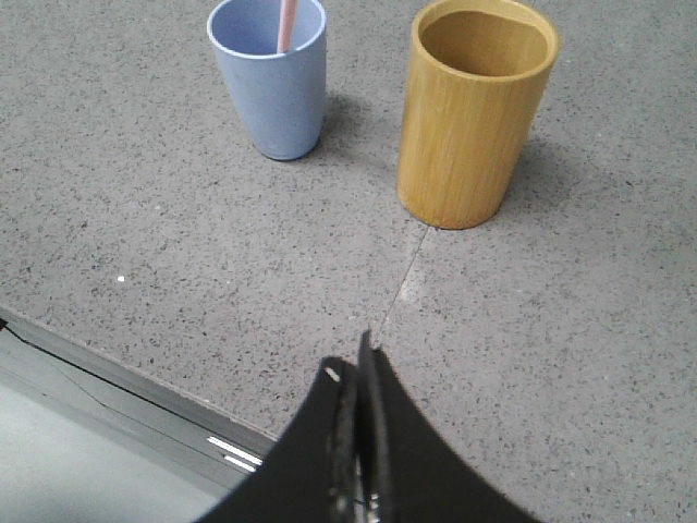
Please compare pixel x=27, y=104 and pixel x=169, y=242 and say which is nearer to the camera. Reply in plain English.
Pixel x=169, y=242 is closer.
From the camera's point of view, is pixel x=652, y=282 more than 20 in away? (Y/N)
N
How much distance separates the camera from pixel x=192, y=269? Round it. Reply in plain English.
It's about 15 in away.
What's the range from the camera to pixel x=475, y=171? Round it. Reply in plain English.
Roughly 13 in from the viewpoint.
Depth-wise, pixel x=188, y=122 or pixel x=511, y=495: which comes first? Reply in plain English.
That would be pixel x=511, y=495.
